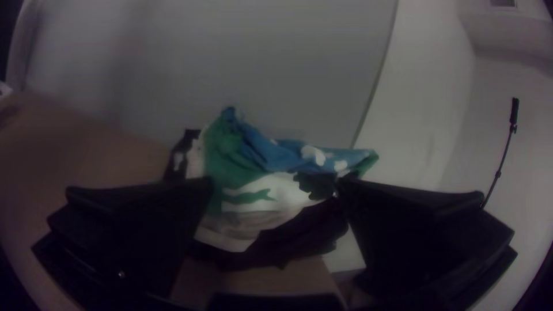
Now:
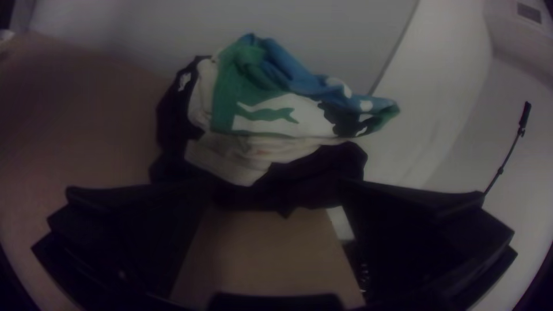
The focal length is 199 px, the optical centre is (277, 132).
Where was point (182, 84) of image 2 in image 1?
[176, 163]
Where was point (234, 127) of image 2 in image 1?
[223, 210]
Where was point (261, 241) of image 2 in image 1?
[260, 291]
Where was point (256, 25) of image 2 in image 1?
[239, 85]
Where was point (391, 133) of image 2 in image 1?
[386, 163]
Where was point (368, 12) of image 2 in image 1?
[344, 53]
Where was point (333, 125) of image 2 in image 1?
[309, 194]
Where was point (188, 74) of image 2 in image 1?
[180, 154]
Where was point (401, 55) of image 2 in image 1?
[383, 87]
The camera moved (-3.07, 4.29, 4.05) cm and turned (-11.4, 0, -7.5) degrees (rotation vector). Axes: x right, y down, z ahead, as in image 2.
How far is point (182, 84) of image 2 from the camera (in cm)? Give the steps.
Same point in image 1: (176, 163)
Lens distortion: too large to triangulate
Depth ≈ 26.6 cm
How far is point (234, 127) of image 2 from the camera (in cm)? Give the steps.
Same point in image 1: (223, 210)
Lens distortion: too large to triangulate
Depth ≈ 18.7 cm
